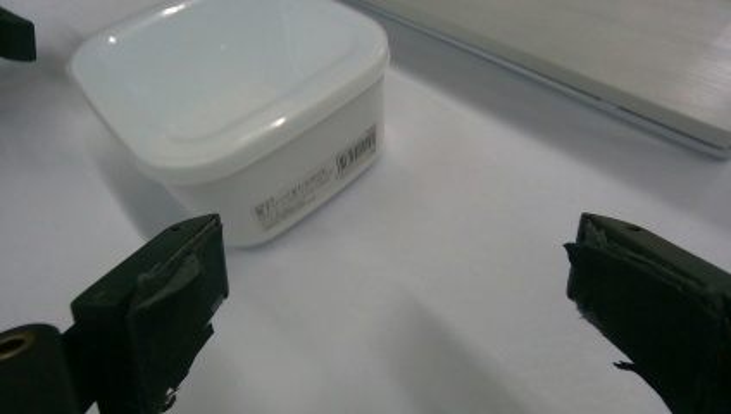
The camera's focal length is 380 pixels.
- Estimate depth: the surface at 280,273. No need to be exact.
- Roughly 17 centimetres.
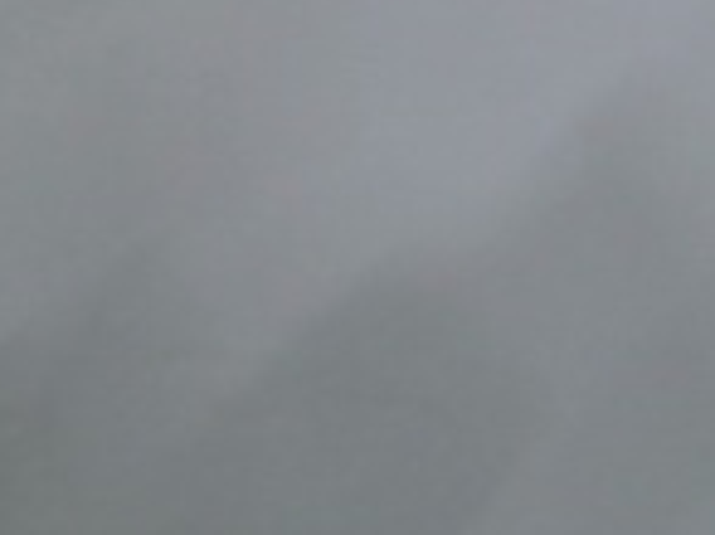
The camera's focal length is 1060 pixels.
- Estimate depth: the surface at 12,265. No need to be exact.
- Roughly 12 centimetres.
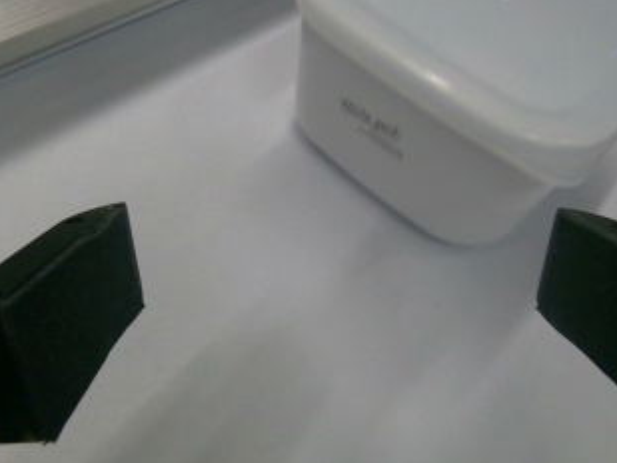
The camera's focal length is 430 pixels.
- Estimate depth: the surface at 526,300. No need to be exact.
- Roughly 16 centimetres.
